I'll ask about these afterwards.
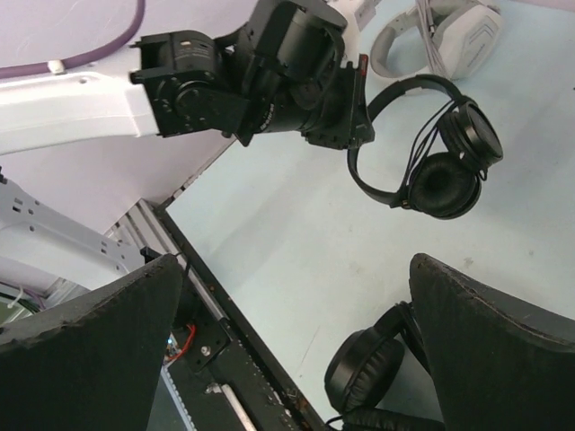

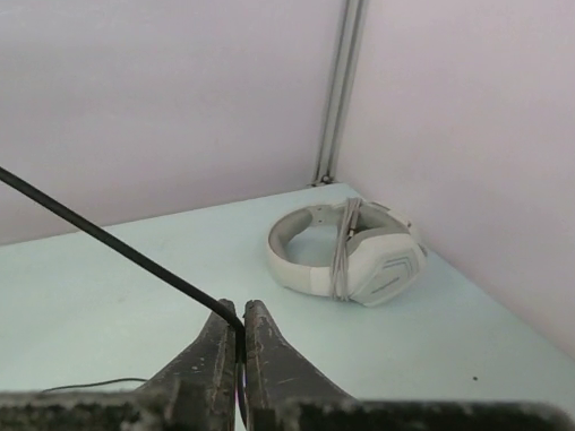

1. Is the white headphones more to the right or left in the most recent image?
right
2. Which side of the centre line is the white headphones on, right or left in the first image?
right
